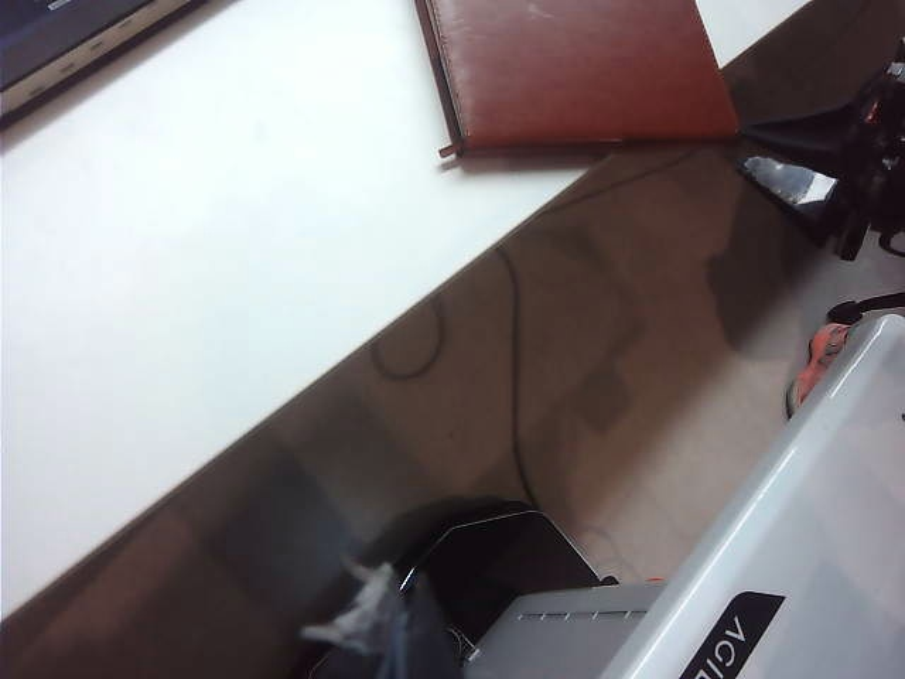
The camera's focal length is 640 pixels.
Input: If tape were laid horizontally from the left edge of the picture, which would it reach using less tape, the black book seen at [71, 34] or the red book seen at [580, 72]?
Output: The black book
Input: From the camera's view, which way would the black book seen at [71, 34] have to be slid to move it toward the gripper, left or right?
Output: Right
